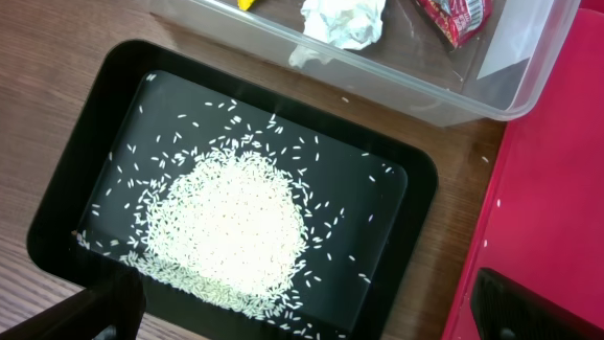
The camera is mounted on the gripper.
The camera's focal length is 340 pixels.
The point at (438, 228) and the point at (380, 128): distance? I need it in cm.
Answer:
10.0
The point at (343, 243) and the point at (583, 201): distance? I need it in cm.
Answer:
21.4
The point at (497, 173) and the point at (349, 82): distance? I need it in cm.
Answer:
15.4
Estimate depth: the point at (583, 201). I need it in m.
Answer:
0.287
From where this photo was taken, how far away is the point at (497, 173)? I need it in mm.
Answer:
288
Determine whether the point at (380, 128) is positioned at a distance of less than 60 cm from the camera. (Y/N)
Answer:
Y
